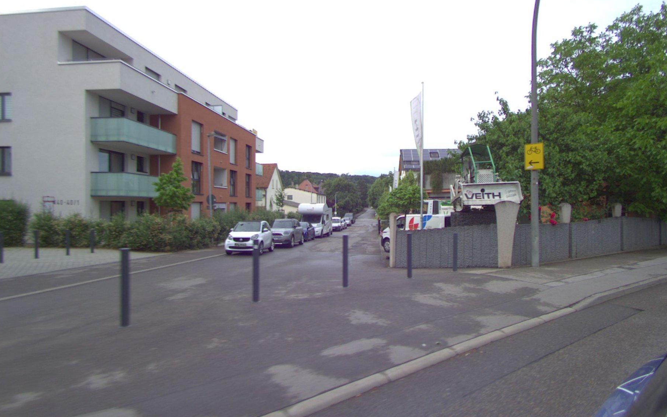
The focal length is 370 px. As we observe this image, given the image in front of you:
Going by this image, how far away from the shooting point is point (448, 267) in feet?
32.8

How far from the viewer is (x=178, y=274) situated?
9983 mm

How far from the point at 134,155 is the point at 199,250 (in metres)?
10.0

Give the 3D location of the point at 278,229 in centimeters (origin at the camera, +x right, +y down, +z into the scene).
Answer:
(-314, 114, 2084)

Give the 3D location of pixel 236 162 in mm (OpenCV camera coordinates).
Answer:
(-9127, -4181, 34627)

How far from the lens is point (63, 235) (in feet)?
55.1

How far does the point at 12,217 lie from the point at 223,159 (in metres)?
16.0

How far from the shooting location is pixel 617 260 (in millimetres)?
10185

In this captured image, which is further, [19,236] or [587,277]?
[19,236]

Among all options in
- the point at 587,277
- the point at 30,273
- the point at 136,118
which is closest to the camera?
the point at 587,277

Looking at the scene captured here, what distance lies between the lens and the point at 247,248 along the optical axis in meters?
16.5

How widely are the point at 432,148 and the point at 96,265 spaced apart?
6430cm

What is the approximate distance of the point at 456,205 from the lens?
13.5 metres

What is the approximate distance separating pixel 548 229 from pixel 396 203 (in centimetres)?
592

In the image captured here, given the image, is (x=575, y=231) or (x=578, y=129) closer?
(x=575, y=231)

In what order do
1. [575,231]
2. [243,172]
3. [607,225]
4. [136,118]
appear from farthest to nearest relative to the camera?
[243,172]
[136,118]
[607,225]
[575,231]

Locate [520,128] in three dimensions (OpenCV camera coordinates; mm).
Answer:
(7133, -2939, 13919)

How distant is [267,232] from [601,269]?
43.0 feet

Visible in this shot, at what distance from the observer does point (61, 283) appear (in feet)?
28.5

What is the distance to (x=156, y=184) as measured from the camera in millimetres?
18290

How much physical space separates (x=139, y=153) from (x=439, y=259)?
836 inches

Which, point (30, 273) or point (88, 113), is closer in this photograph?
point (30, 273)

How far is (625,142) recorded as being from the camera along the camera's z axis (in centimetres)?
1349
